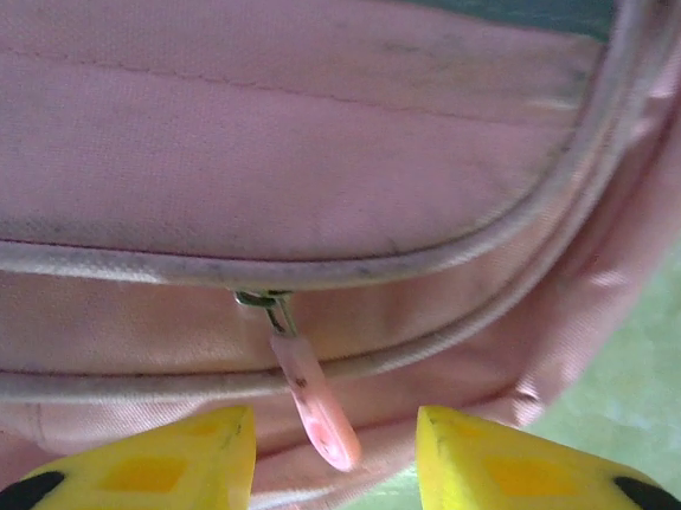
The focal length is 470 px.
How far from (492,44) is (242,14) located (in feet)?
0.148

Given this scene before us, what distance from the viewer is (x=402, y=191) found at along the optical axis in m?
0.084

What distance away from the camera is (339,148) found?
83 mm

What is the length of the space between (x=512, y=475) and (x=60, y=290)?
86 mm

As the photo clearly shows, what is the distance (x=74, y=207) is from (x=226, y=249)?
0.082 ft

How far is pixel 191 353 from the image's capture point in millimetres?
93

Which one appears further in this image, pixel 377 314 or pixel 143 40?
pixel 377 314

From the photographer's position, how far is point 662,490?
0.062 metres

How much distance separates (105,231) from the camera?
0.244ft

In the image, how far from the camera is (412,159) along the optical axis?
8.5 centimetres

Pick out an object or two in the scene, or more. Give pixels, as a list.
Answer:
- metal slider (268, 307)

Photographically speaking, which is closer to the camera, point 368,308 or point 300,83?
point 300,83

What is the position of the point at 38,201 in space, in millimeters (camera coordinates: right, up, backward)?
(-48, 9, -73)

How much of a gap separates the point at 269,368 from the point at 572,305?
7.5 centimetres

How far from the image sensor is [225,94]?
78 mm

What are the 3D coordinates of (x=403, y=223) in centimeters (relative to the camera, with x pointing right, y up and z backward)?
(1.1, 0.6, -8.3)

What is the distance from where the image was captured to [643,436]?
0.633ft
